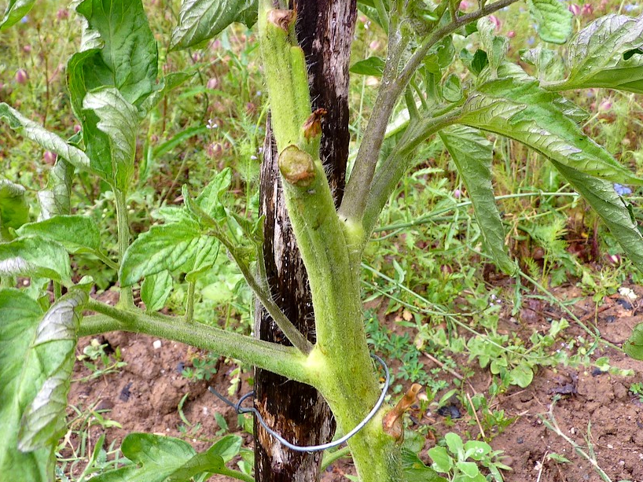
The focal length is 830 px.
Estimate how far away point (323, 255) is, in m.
0.261
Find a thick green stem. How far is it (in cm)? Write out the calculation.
Pixel: (201, 339)
Opposite edges: (86, 307), (313, 371)
Size in the image = √((313 - 86)² + (371 - 307)²) = 236 px
Physical size ≈ 7.8 cm
Distance = focal length × physical size / size in the image = 830 × 7.8 / 236 = 27.4 cm
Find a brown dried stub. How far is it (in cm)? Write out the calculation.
Pixel: (399, 410)
Opposite edges: (388, 433), (417, 384)
Size in the image = √((417 - 388)² + (433 - 384)²) = 57 px
Physical size ≈ 1.8 cm
Distance = focal length × physical size / size in the image = 830 × 1.8 / 57 = 26.2 cm
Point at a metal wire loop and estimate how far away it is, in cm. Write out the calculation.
Pixel: (310, 447)
Opposite edges: (220, 400), (379, 410)
Size in the image = √((379 - 220)² + (410 - 400)²) = 159 px
Physical size ≈ 6.3 cm
Distance = focal length × physical size / size in the image = 830 × 6.3 / 159 = 32.9 cm
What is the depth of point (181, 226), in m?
0.262
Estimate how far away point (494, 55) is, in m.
0.284
